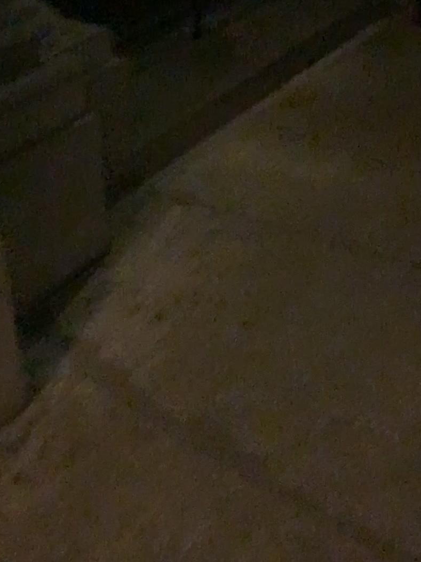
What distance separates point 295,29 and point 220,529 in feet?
10.5

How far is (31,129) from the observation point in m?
2.31

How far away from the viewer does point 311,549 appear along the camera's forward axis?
176 cm

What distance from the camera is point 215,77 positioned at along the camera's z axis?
3.78 m

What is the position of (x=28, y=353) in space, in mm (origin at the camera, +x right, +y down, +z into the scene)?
(-499, 197, 2307)

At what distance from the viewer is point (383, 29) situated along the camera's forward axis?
4802 millimetres

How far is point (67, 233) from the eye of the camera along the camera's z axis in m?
2.54

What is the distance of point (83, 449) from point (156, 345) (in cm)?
44

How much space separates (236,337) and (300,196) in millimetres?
873

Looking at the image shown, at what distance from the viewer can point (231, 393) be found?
86.3 inches

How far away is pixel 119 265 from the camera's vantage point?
2693 millimetres

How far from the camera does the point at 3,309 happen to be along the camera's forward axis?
1.96 m

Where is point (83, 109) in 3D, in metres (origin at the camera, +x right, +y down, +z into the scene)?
(-0.39, -0.52, 2.58)

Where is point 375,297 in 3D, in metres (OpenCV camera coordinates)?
(0.49, 0.05, 2.56)

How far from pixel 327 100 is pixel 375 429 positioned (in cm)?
218

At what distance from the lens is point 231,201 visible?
306 cm
